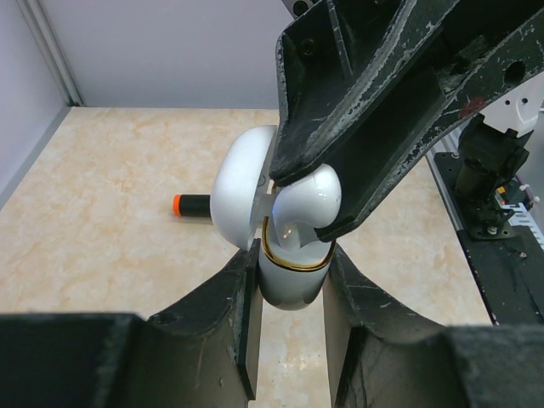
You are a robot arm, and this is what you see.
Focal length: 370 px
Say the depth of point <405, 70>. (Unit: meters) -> around 0.095 m
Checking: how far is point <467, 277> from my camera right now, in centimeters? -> around 49.4 cm
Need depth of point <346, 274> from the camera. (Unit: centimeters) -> around 10.3 cm
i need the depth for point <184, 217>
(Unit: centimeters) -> around 57.1 cm
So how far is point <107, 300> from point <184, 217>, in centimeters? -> around 15.8 cm
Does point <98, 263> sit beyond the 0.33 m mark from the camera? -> yes
